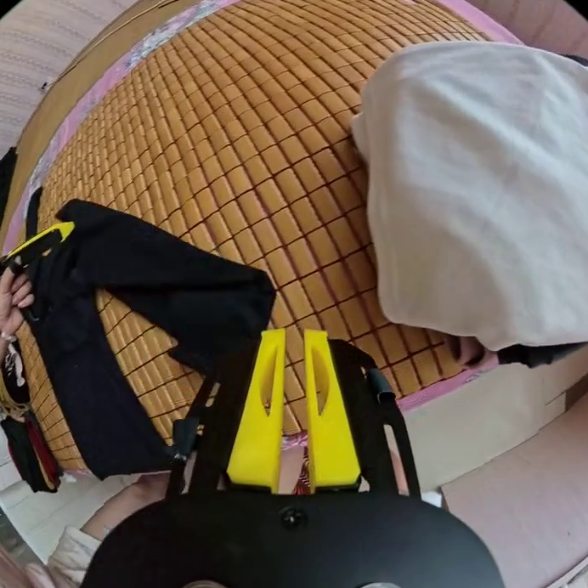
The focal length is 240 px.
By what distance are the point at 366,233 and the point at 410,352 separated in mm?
118

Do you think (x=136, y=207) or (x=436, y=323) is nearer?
(x=436, y=323)

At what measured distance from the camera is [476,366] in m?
0.153

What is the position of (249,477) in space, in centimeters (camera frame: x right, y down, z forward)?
(-1.2, 4.8, 5.1)

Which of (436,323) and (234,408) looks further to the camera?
(436,323)

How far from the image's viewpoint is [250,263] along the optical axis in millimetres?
242

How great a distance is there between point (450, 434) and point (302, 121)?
1.001 m

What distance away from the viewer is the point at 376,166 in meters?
0.160

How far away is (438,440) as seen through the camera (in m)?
0.676

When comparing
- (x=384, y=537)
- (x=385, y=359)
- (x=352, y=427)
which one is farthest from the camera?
(x=385, y=359)

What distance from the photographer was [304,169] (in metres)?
0.228

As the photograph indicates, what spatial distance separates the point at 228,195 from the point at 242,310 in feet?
0.413

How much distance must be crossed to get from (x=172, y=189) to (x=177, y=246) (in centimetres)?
8.2

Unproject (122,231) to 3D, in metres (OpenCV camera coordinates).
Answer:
(-0.238, -0.096, 0.283)

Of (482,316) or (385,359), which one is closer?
(482,316)

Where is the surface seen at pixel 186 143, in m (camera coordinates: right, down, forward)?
(-0.139, -0.203, 0.267)

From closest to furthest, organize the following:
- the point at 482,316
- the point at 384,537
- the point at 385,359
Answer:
the point at 384,537
the point at 482,316
the point at 385,359

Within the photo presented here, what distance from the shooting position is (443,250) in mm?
122

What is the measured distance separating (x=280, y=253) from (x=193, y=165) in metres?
0.167

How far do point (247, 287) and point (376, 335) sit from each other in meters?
0.135

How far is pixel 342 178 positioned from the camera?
0.725ft

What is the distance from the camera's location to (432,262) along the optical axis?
130mm

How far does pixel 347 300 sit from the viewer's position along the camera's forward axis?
219 millimetres
